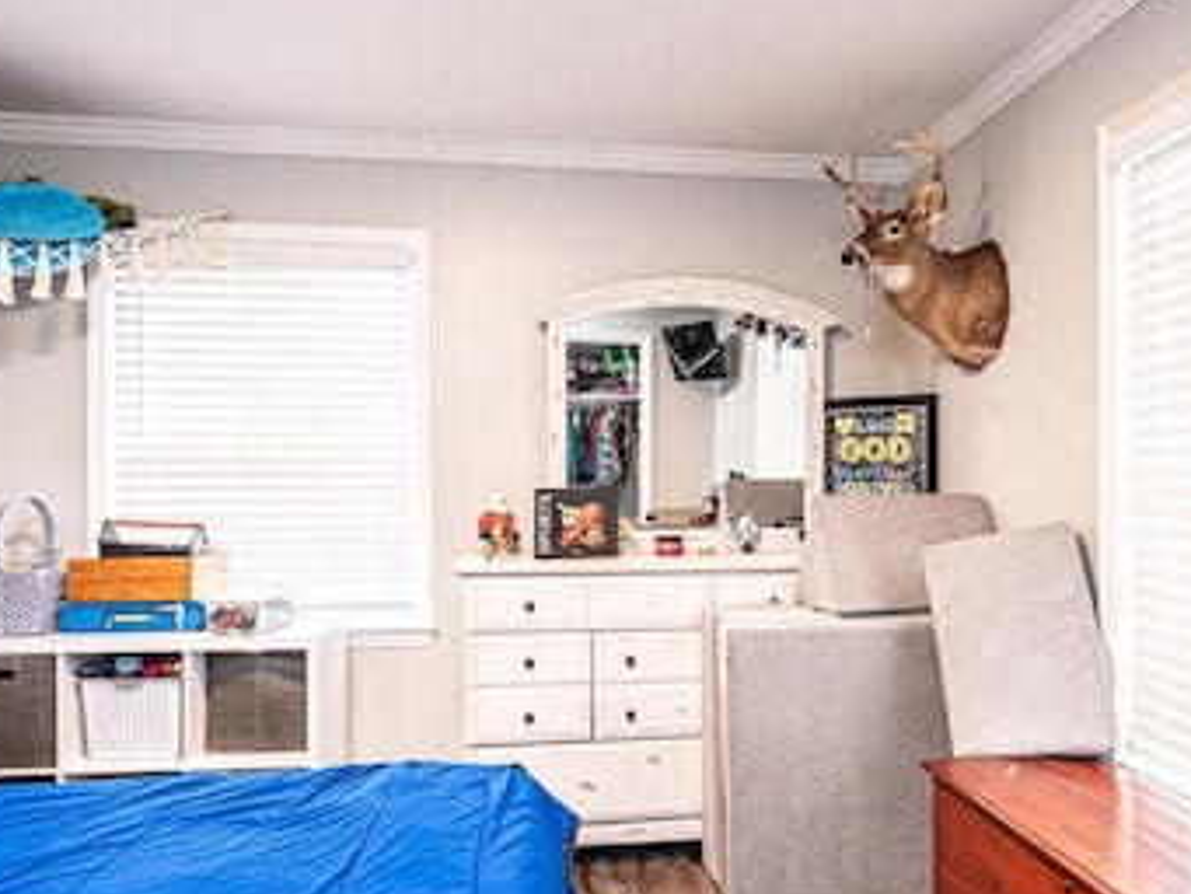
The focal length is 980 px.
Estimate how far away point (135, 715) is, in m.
3.19
